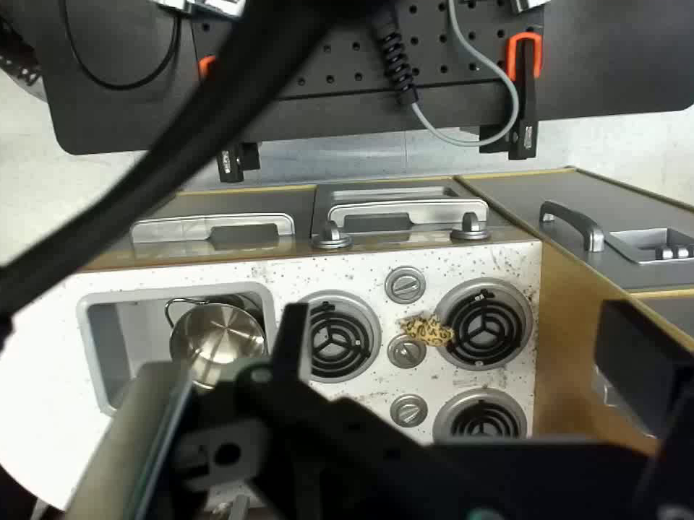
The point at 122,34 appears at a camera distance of 49 centimetres.
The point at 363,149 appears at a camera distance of 117 centimetres.
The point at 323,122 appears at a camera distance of 52 centimetres.
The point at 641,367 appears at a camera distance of 13 centimetres.
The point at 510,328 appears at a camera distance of 69 centimetres.
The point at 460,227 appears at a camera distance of 75 centimetres.
